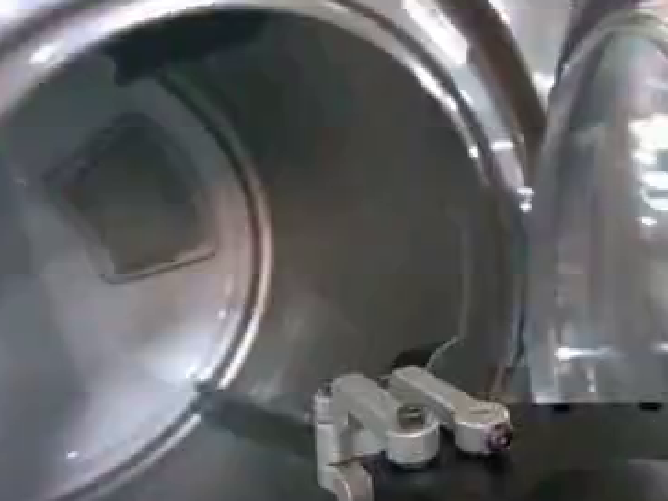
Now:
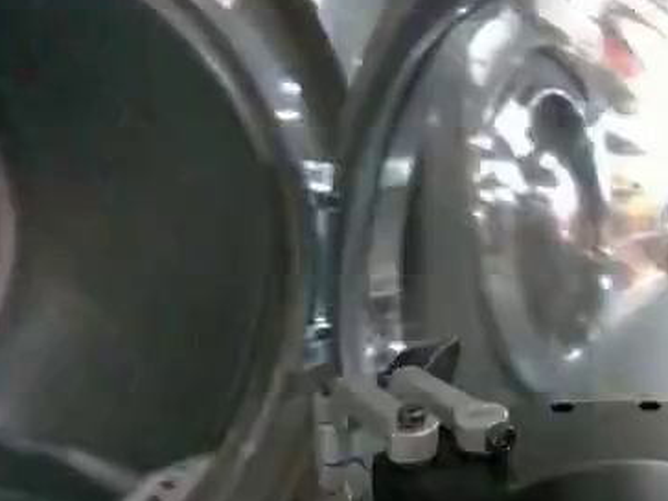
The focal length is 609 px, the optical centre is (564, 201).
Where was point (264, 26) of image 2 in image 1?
[485, 77]
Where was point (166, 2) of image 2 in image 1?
[419, 66]
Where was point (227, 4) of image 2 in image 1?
[460, 62]
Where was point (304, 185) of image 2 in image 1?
[516, 207]
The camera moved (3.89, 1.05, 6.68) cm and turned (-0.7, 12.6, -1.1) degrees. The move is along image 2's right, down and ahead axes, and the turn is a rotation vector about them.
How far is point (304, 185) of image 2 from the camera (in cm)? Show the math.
In image 1: (516, 207)
Lens distortion: small
Without the rotation = (516, 207) rotated by (0.7, -12.6, 1.1) degrees = (377, 197)
Shift in x = 377 - 304 = 73 px
Pixels from centre = 377 - 564 = -187 px
Depth = (focal length * move right - pixels from centre * move ahead) / shift = (609 * 3.89 - (-187) * 6.68) / 73 = (2369.01 - (-1249.16)) / 73 = 3618.17 / 73 = 49.6 cm
